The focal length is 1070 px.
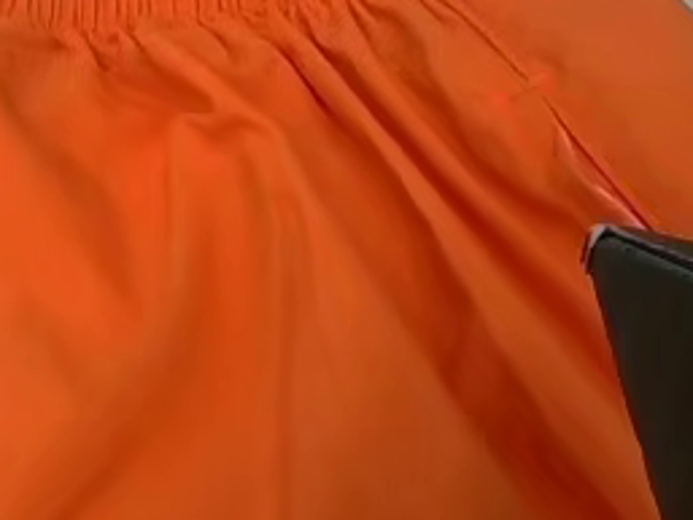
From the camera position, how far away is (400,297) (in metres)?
0.197

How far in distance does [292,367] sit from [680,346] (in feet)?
0.325

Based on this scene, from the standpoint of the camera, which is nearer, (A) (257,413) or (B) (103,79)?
(A) (257,413)

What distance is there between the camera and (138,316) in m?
0.202

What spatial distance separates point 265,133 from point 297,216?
0.024 metres

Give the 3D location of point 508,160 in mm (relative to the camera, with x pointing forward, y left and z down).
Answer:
(208, -29, -19)

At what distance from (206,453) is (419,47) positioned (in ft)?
0.320

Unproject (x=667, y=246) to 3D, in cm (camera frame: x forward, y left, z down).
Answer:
(10.0, -2.7, -0.1)

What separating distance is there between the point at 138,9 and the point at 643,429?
182 millimetres

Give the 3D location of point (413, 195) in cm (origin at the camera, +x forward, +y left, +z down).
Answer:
(20.8, -1.2, -1.3)

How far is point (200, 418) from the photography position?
0.189 meters

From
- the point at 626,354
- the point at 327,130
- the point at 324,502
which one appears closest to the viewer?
the point at 626,354

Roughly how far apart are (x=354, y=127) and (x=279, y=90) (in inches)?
0.80

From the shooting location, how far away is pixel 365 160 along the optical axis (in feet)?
0.715

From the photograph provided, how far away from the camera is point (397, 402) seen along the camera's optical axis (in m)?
0.178

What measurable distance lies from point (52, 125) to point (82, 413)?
71mm

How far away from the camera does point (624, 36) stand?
211mm

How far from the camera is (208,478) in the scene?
0.182 m

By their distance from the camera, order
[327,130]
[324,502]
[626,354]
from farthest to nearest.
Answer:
[327,130] > [324,502] > [626,354]

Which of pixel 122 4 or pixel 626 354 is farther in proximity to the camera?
pixel 122 4

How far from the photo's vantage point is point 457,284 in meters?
0.200

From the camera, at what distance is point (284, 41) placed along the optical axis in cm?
24.2
